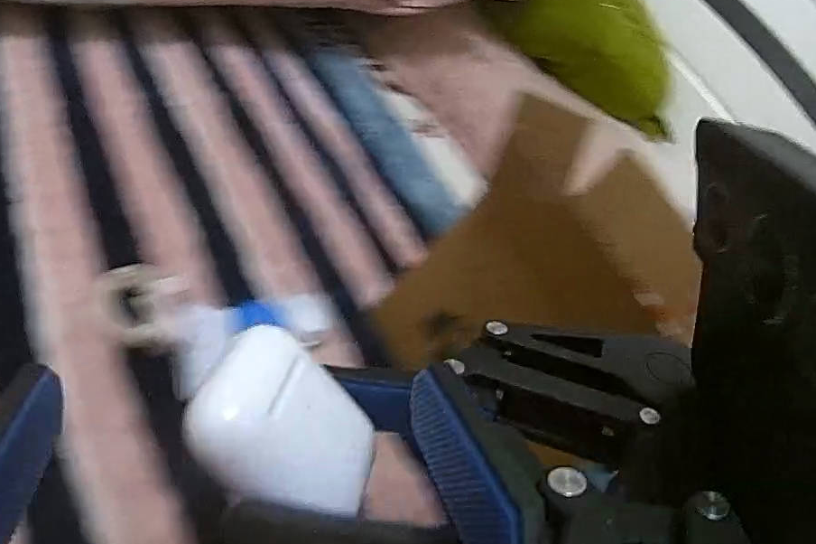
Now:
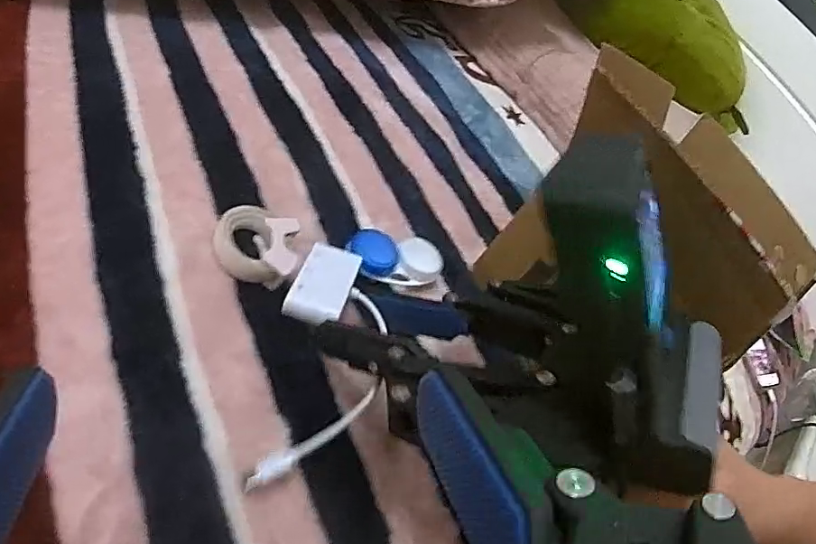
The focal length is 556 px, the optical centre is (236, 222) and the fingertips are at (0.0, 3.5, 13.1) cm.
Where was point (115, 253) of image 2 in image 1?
out of view
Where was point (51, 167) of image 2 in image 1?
out of view
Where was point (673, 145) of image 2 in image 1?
[580, 198]
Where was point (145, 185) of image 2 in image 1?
[29, 243]
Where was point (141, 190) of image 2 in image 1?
[24, 249]
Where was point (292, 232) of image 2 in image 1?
[179, 291]
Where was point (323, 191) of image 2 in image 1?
[215, 236]
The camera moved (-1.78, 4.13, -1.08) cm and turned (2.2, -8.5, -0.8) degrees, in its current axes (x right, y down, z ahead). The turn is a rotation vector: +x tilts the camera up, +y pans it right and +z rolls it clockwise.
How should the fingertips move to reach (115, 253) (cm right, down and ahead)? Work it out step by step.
Match in image 1: out of view, so can't triangulate
Depth: about 26.3 cm
Right of the camera: about -5.9 cm
Down from the camera: about 1.5 cm
Offset = (right, down, depth) - fingertips = (-5.9, 1.5, 26.3) - (0.0, 3.5, 13.1) = (-5.9, -2.0, 13.2) cm
Is that point where the fingertips would close? no
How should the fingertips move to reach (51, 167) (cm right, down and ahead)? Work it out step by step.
Match in image 1: out of view, so can't triangulate
Depth: about 28.7 cm
Right of the camera: about -10.0 cm
Down from the camera: about -3.0 cm
Offset = (right, down, depth) - fingertips = (-10.0, -3.0, 28.7) - (0.0, 3.5, 13.1) = (-10.0, -6.5, 15.6) cm
Is that point where the fingertips would close? no
